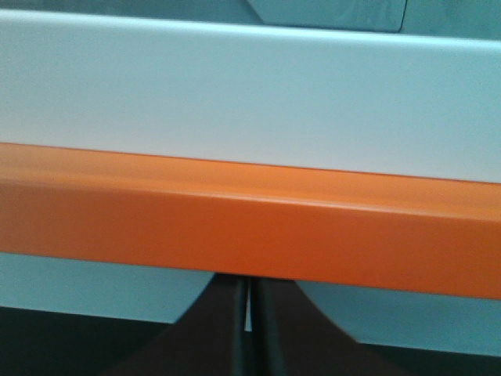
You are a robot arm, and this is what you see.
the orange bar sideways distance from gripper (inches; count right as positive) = 1.2
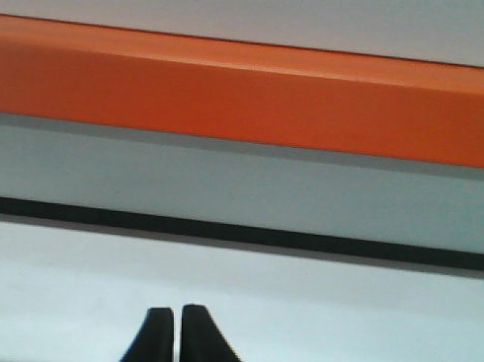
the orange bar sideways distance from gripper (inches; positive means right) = -1.6
